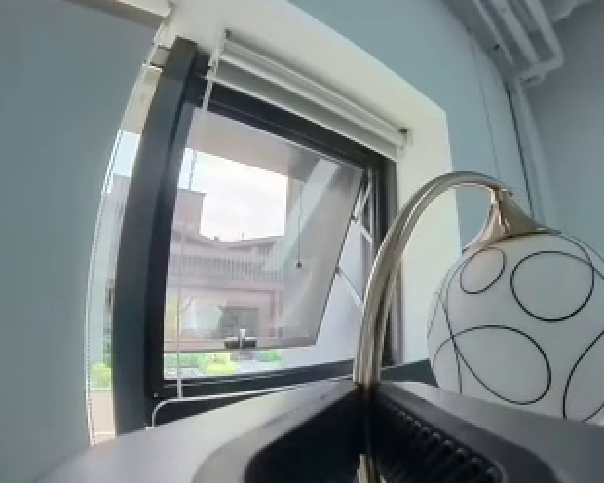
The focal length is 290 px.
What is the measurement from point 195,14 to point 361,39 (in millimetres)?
422

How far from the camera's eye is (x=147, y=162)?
60.5 cm

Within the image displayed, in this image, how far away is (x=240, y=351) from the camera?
0.984m

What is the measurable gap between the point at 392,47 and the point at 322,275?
0.823m

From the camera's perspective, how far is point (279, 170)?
924mm

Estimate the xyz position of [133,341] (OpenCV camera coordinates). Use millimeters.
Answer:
(-333, 192, 540)

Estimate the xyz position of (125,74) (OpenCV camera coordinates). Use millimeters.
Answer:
(-356, -319, 509)

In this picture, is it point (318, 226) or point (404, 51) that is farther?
point (318, 226)

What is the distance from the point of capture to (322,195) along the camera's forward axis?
103.9 centimetres

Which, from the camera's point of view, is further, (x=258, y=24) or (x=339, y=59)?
(x=339, y=59)

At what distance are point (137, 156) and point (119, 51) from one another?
218 mm

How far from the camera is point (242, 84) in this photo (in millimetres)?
708

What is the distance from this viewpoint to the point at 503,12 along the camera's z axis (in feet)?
3.850

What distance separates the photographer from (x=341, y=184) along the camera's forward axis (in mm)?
1062

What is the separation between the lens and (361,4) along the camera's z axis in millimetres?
726

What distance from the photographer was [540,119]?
1.548m

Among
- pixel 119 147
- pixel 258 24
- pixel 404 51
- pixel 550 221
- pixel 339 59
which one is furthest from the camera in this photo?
pixel 550 221

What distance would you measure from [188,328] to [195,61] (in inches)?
29.02

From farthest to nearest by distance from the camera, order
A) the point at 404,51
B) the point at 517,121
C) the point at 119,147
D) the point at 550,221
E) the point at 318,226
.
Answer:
the point at 517,121, the point at 550,221, the point at 318,226, the point at 404,51, the point at 119,147

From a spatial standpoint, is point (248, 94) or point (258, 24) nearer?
point (258, 24)

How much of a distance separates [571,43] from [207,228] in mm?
2651

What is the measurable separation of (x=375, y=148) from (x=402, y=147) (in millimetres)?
132

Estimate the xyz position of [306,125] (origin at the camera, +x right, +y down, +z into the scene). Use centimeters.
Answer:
(0.8, -36.3, 89.1)
